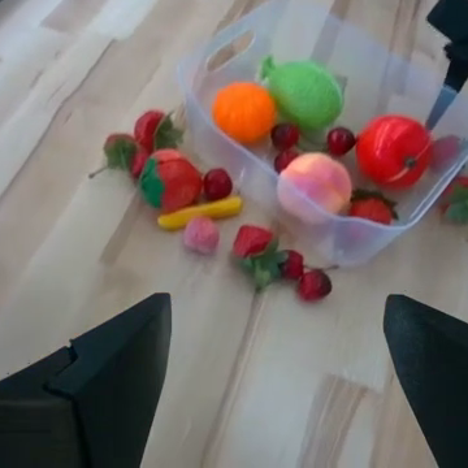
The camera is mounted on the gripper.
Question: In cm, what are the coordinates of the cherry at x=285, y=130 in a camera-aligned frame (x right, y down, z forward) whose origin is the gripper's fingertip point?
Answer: 2.6, -10.8, 24.0

